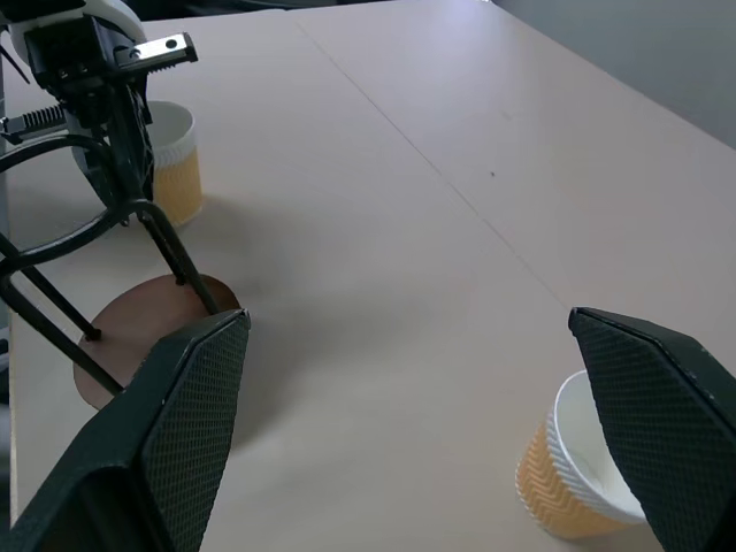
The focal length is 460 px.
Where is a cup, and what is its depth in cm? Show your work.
Location: (177, 186)
Edge pixels: (171, 102), (179, 225)
Apparent span = √((179 − 171)² + (225 − 102)²) = 123 px
Physical span ≈ 10.0 cm
Distance = focal length × physical span / apparent span = 460 × 10.0 / 123 = 37.4 cm
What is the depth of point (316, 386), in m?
0.307
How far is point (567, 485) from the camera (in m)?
0.220
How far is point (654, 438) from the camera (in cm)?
7.4
